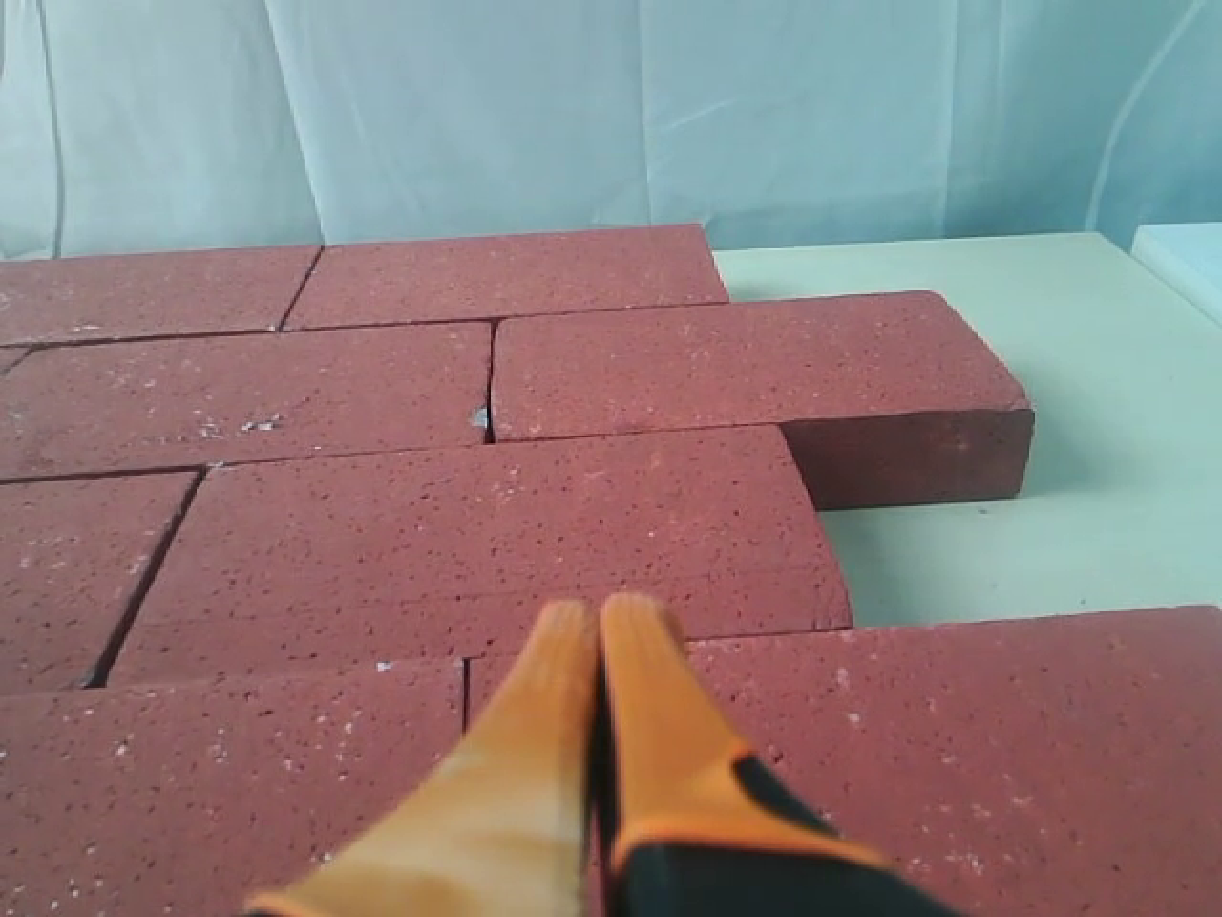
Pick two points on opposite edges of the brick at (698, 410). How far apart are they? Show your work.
True size ≈ 23.2 cm
Edges: (493, 423), (1023, 391)
Size in the image = √((1023 - 493)² + (423 - 391)²) = 531 px
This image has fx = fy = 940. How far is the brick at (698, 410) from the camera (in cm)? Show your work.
Depth = focal length × true size / size in the image = 940 × 23.2 / 531 = 41.1 cm
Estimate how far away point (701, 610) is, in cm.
30.9
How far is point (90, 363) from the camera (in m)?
0.470
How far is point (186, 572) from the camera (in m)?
0.335
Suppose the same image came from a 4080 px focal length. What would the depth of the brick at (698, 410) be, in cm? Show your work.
Depth = focal length × true size / size in the image = 4080 × 23.2 / 531 = 178.3 cm
